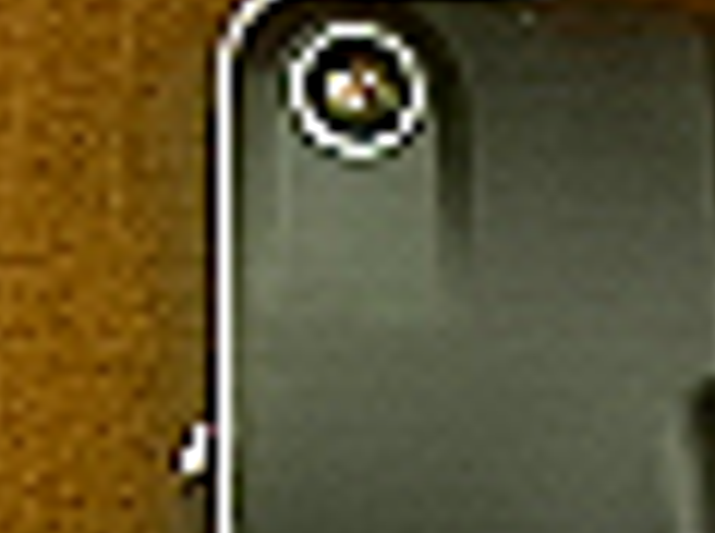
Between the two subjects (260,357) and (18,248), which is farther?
(18,248)

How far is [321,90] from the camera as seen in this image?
478 mm

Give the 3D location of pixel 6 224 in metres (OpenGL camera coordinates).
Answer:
(-0.206, 0.024, -0.738)

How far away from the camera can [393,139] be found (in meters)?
0.482

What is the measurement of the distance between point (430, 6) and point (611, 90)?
90mm

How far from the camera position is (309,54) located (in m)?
0.479

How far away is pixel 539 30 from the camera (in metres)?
0.506

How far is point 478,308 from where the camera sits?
1.596 ft

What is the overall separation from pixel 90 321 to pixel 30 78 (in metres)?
0.153

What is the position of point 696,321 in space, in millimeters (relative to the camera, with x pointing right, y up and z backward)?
(156, -25, -489)

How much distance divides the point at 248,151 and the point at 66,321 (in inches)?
12.03

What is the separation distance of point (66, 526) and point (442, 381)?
13.65 inches

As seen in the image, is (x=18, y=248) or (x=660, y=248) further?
(x=18, y=248)

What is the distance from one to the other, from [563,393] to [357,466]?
0.313ft

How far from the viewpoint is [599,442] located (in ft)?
1.573

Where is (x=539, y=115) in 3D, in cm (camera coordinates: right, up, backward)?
(8.3, 6.9, -49.8)

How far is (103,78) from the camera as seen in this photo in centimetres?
75.1

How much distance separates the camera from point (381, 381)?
47.7cm

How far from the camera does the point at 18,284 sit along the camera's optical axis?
73.6 cm

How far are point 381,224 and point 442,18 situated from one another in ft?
0.319
